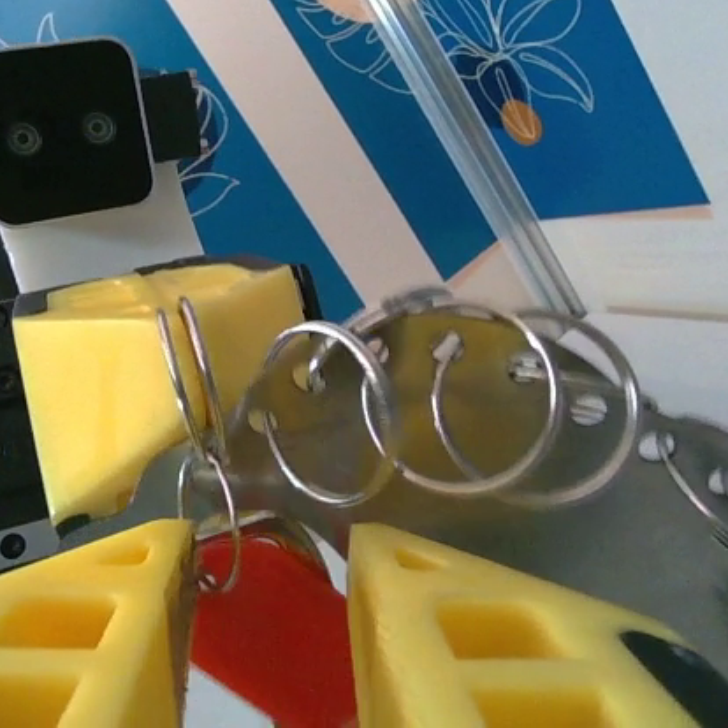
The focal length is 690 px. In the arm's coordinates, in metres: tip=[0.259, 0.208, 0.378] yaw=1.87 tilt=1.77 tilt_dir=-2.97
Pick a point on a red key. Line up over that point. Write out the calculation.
Red key: pixel (276, 632)
Where the gripper would land: (273, 553)
Offset right in the image ≈ -0.004 m
Offset up in the image ≈ -0.004 m
Image right, in the arm's axes = (cos(yaw), sin(yaw)) = (cos(1.87), sin(1.87)) = (-0.295, 0.956)
Image up, in the arm's axes = (-sin(yaw), cos(yaw)) = (-0.956, -0.295)
Move = offset right × image right + offset up × image up = -0.004 × (-0.295, 0.956) + (-0.004) × (-0.956, -0.295) = (0.005, -0.003) m
Goal = tip + move = (0.259, 0.208) + (0.005, -0.003) = (0.264, 0.205) m
Length of the move = √(0.005² + (-0.003)²) = 0.006 m
Lined up before the move (within 0.02 m)? 0.006 < 0.02, so yes
